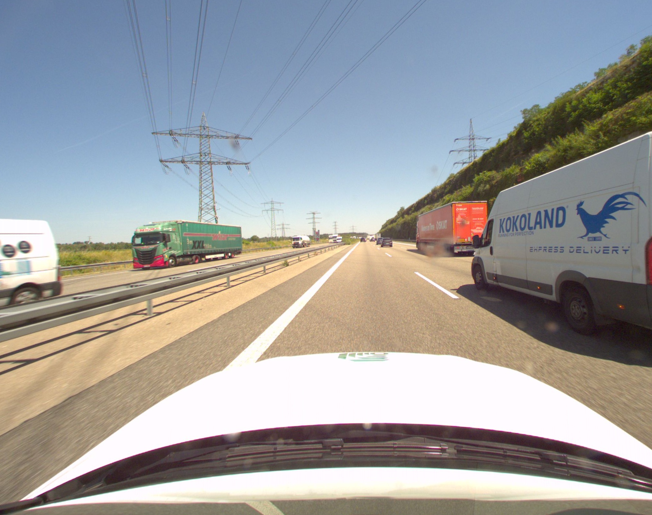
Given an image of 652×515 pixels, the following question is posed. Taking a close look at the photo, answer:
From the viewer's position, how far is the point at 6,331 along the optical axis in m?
4.23

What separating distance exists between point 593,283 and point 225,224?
37375mm

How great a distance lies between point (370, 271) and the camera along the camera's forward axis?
14176 mm

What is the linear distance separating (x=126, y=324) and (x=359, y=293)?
16.9 feet

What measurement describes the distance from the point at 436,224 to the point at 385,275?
16542 millimetres

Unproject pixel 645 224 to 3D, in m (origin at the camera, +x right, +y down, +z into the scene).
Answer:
(3.68, -0.36, 3.16)

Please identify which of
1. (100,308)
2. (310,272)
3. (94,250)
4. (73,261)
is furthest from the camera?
(310,272)

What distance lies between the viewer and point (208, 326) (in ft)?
19.3

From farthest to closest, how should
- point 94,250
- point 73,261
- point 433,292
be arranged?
1. point 94,250
2. point 73,261
3. point 433,292

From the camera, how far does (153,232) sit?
90.8 feet

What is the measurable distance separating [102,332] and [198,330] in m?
1.83

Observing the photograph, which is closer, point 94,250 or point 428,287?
point 428,287

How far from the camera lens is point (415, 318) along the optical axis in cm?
563

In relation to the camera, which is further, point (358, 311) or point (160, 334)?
point (358, 311)

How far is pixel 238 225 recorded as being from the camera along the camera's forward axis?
4130cm

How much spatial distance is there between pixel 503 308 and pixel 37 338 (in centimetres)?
853

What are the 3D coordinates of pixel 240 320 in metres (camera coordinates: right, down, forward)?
(-1.58, 1.15, 6.19)

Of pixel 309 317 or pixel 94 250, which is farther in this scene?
pixel 94 250

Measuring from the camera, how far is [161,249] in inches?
1083

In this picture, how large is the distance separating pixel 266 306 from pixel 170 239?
951 inches

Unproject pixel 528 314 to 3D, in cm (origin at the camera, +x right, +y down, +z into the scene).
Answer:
(392, 108, 565)

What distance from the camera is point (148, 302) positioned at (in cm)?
716

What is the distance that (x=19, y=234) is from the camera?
8.82 m
